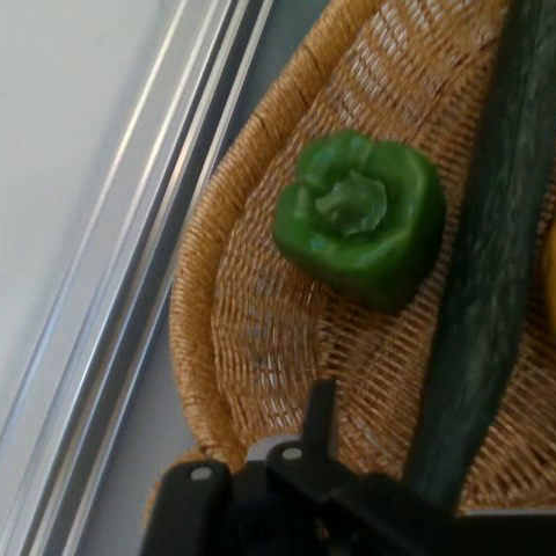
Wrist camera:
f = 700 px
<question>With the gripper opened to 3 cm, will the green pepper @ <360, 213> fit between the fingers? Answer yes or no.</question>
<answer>no</answer>
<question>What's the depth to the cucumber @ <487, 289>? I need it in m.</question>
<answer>about 0.283 m</answer>
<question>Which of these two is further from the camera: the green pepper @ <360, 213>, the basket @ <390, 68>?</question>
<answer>the basket</answer>
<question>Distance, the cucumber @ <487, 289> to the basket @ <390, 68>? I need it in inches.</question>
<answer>about 6.1 in</answer>
